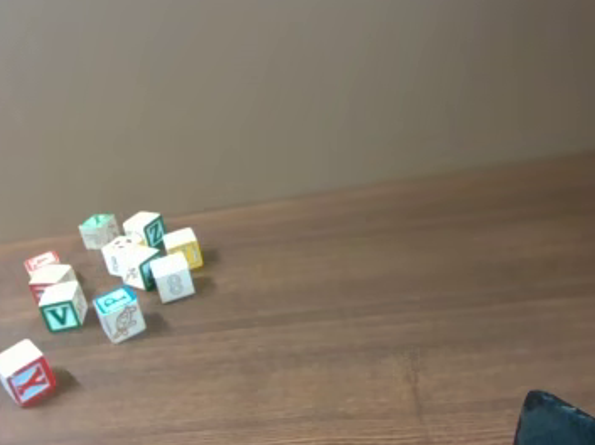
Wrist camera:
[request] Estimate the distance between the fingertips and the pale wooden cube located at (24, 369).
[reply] The fingertips are 33.8 cm from the pale wooden cube located at (24, 369).
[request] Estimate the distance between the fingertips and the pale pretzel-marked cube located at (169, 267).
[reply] The fingertips are 38.8 cm from the pale pretzel-marked cube located at (169, 267).
